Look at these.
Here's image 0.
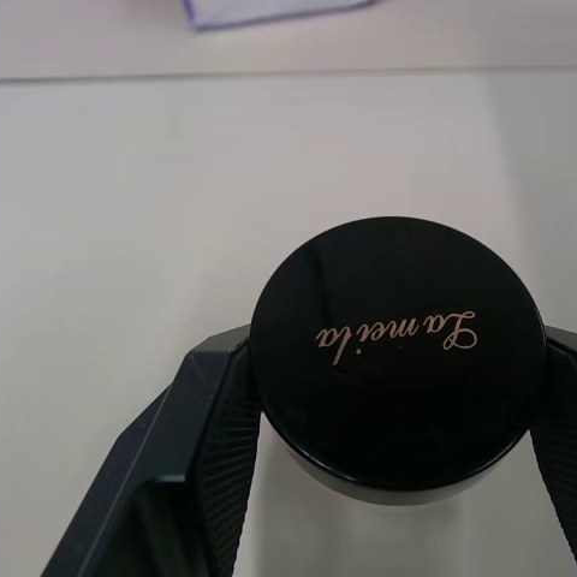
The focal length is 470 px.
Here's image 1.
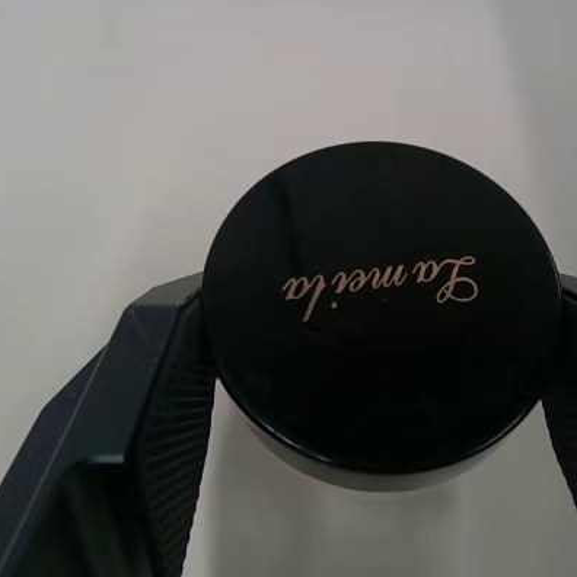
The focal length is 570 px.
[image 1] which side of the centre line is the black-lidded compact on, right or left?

Right.

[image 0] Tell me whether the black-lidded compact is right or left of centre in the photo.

Right.

